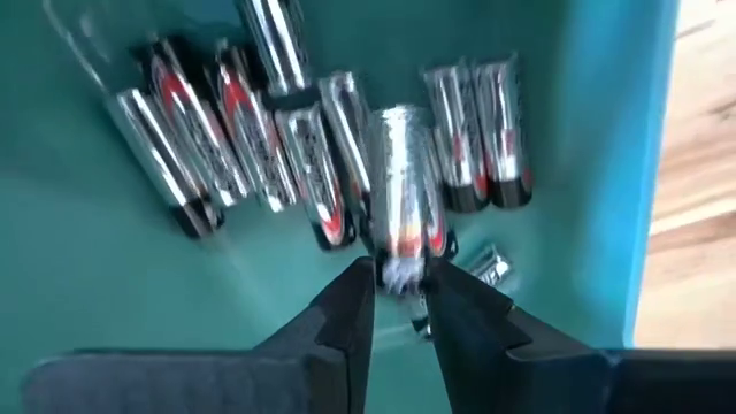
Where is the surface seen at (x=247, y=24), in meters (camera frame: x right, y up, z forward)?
(-0.030, 0.045, 0.090)

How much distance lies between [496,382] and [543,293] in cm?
10.7

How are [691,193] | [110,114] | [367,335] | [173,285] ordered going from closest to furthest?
[367,335] < [110,114] < [173,285] < [691,193]

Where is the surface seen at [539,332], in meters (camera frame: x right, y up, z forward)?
(0.029, -0.021, 0.063)

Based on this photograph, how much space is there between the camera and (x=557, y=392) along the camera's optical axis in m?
0.045

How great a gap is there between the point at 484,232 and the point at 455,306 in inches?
2.89

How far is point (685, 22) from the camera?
0.362ft

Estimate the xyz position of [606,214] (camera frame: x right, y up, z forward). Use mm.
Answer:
(62, -1, 97)

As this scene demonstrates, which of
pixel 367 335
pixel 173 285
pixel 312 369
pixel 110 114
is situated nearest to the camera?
pixel 312 369

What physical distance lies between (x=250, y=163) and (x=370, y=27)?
0.052 meters

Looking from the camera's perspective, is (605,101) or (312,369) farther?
(605,101)

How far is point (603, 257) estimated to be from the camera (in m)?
0.105

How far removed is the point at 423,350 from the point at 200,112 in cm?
12.9

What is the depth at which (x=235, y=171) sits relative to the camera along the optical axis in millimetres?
112

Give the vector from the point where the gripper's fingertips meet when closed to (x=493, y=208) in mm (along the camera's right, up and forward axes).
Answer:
(36, 20, 29)

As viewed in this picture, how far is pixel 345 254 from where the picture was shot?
14.6cm

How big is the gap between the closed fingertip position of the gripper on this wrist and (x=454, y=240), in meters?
0.039

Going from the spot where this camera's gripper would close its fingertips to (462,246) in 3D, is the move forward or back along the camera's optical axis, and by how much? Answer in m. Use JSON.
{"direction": "forward", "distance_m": 0.038}

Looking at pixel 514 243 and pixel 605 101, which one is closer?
pixel 605 101

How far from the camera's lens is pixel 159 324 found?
119mm

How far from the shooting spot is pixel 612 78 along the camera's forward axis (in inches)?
3.08

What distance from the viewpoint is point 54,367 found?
0.114 feet

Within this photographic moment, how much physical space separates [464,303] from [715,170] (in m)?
0.134

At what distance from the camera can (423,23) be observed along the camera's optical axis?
0.339 ft

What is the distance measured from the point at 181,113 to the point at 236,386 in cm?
8.7

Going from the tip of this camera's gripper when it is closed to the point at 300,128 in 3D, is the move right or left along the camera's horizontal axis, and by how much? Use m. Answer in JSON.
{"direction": "left", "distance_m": 0.030}

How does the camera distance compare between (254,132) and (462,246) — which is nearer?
(254,132)
